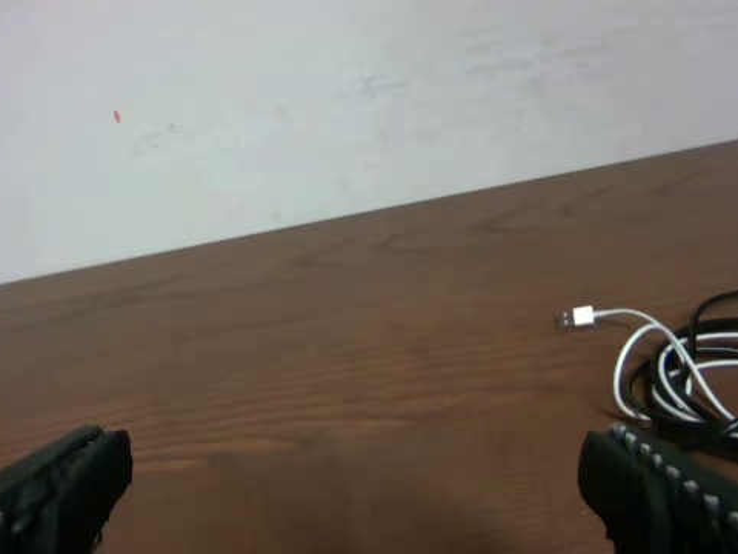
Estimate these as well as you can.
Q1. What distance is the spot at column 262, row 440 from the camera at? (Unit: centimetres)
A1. 33.0 cm

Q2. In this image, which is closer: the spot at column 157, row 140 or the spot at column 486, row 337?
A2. the spot at column 486, row 337

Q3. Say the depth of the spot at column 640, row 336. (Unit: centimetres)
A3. 34.9 cm

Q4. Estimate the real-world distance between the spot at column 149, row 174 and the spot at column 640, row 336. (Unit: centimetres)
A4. 52.0 cm

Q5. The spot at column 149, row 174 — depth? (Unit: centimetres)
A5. 57.2 cm

